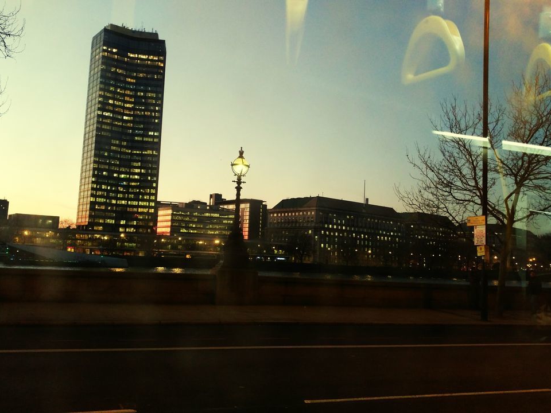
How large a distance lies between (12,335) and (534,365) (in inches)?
398

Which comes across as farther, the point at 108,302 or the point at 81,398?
the point at 108,302

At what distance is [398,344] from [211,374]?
18.1 ft

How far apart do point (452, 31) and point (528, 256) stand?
81.0ft

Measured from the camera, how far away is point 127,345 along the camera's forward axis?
30.7 ft

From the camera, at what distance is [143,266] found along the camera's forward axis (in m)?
62.3

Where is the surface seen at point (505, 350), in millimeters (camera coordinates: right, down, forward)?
(5063, 3172, 11427)

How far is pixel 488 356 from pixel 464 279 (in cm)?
6960

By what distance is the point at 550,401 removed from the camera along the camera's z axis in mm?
6917

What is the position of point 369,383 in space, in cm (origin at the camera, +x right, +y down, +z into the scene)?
(134, 255, 735)

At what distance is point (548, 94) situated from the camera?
64.5 ft

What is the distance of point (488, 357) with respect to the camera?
1035 centimetres

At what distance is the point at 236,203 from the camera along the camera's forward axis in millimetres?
19772

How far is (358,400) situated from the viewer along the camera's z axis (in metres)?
6.36

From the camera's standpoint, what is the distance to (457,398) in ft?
22.3

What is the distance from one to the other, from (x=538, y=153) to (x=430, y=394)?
15.1 m

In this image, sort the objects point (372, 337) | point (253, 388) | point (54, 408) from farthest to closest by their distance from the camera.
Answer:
point (372, 337), point (253, 388), point (54, 408)

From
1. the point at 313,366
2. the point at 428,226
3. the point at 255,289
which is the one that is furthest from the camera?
the point at 428,226

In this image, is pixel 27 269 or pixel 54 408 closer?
pixel 54 408

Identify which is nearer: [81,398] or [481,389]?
[81,398]

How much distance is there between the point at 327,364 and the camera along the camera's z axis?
338 inches

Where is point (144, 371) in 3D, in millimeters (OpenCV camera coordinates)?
(-1910, 2418, 7255)

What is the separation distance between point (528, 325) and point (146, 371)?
14.5 meters
